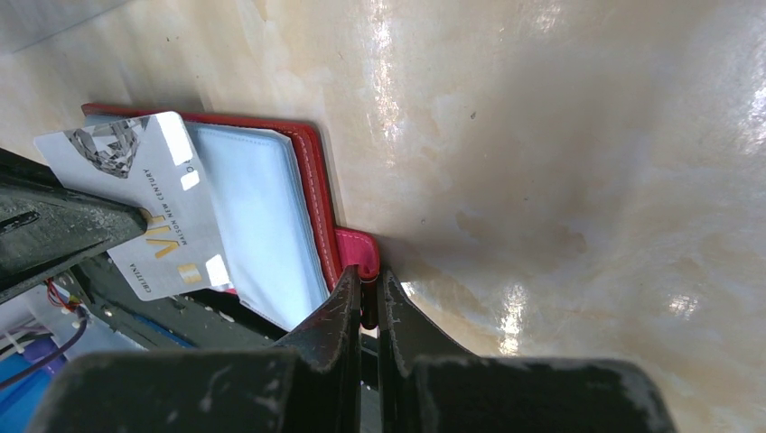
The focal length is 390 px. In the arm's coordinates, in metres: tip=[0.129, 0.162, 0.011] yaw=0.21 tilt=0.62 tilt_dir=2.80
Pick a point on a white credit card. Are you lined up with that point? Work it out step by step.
White credit card: pixel (126, 160)
Where the gripper would land, going straight down: (376, 269)
Offset right in the picture ≈ -0.096 m
Offset up in the picture ≈ 0.035 m
Picture right, in the arm's axes = (cos(yaw), sin(yaw)) = (cos(0.21), sin(0.21)) = (0.978, 0.208)
Picture up, in the arm's axes = (-sin(yaw), cos(yaw)) = (-0.208, 0.978)
Move = offset right · picture right + offset up · picture up = -0.096 · (0.978, 0.208) + 0.035 · (-0.208, 0.978) = (-0.101, 0.014) m
Goal = tip + move = (0.129, 0.162) + (-0.101, 0.014) = (0.028, 0.176) m
Length of the move = √((-0.101)² + 0.014²) = 0.102 m
Lined up (within 0.02 m)? 0.102 ≥ 0.02, so no
